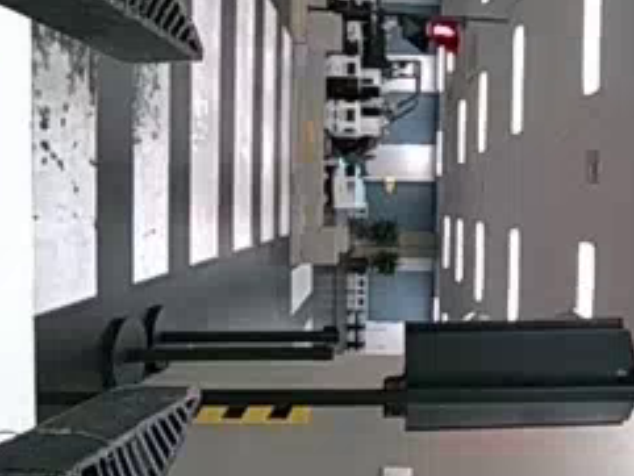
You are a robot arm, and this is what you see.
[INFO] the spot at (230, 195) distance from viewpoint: 13 feet.
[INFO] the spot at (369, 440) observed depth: 8 feet.
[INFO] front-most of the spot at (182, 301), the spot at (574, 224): The spot at (182, 301).
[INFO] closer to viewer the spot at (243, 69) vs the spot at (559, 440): The spot at (559, 440).
